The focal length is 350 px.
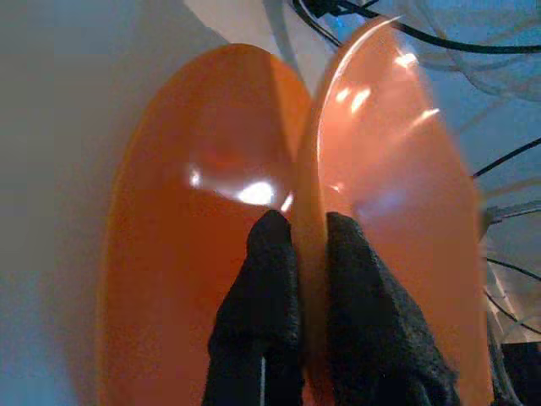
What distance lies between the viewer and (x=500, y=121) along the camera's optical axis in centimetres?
46.8

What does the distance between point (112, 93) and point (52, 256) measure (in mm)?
66

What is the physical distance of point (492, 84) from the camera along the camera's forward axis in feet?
1.408

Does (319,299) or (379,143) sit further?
(379,143)

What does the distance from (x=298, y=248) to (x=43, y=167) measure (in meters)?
0.085

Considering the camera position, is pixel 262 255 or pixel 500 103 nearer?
pixel 262 255

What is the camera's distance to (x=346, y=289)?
0.209 feet

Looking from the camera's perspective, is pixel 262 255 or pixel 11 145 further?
pixel 11 145

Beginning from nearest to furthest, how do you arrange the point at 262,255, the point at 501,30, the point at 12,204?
the point at 262,255, the point at 12,204, the point at 501,30

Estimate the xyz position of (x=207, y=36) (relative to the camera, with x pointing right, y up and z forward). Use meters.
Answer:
(-0.037, 0.093, 0.189)

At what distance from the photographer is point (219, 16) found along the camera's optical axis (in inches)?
8.07

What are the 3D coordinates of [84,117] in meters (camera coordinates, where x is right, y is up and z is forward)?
(-0.066, 0.030, 0.119)

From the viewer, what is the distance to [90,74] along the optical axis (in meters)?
0.127

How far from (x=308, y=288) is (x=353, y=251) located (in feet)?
0.039

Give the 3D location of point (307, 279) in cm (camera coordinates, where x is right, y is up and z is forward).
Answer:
(0.7, -1.6, 7.1)

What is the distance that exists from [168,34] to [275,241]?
0.140 meters

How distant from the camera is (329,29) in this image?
36.3cm

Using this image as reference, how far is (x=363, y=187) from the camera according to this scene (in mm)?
187

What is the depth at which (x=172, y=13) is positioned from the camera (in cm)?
17.2

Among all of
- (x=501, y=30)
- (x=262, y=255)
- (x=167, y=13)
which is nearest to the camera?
(x=262, y=255)

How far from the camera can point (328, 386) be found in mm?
65
